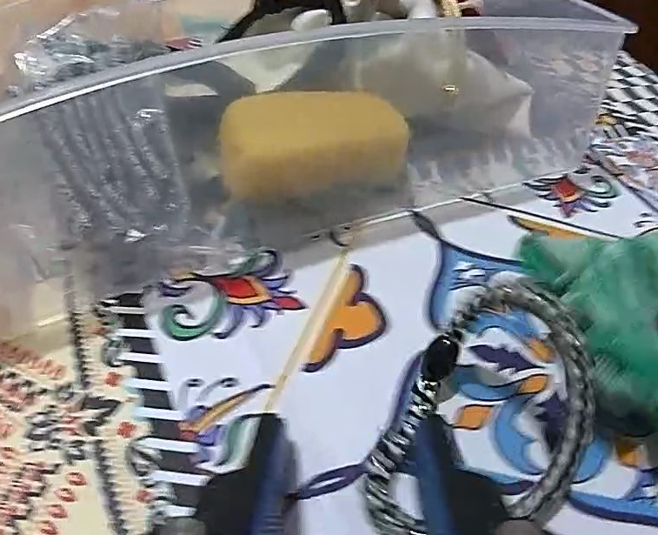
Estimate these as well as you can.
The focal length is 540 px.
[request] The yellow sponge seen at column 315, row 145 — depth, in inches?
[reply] 6.2
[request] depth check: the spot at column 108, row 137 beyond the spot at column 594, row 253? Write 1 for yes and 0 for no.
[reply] 0
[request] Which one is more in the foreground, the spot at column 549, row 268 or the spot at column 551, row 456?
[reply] spot at column 551, row 456
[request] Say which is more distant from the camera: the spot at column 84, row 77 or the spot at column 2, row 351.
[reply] spot at column 2, row 351
